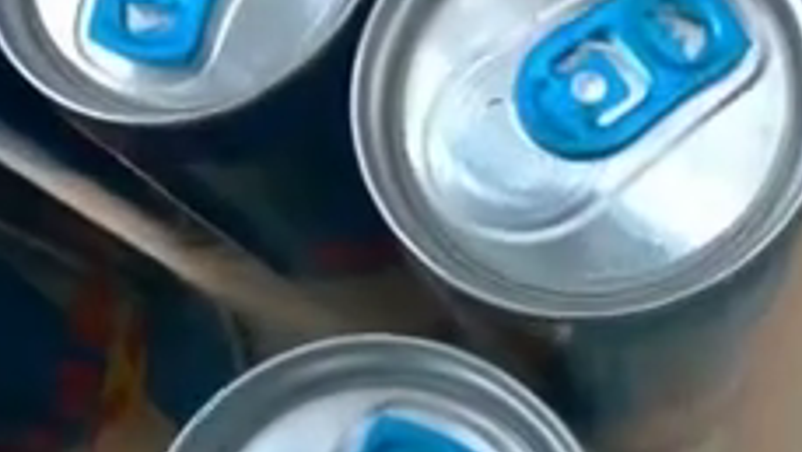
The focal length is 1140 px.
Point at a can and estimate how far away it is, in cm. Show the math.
Position in the image: (600, 43)
Opposite edges: (366, 42), (796, 231)
Size in the image = √((796 - 366)² + (231 - 42)²) = 470 px
True size ≈ 5.0 cm
Distance = focal length · true size / size in the image = 1140 · 5.0 / 470 = 12.1 cm
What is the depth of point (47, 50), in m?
0.133
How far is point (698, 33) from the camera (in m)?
0.119
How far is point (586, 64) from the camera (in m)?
0.120
